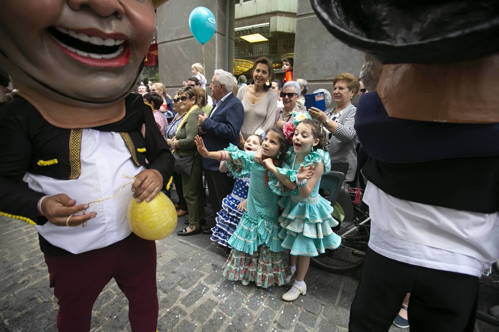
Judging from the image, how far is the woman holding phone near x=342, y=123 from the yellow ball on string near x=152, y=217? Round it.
about 57 inches
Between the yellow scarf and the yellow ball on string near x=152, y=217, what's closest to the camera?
the yellow ball on string
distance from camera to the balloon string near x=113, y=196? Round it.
about 44 inches
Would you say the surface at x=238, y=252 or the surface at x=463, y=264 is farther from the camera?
the surface at x=238, y=252
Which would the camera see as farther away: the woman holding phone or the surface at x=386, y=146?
the woman holding phone
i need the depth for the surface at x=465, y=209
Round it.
about 36 inches
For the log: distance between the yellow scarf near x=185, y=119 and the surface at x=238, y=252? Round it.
about 43 inches
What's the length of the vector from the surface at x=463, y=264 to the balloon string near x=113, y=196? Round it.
about 46 inches
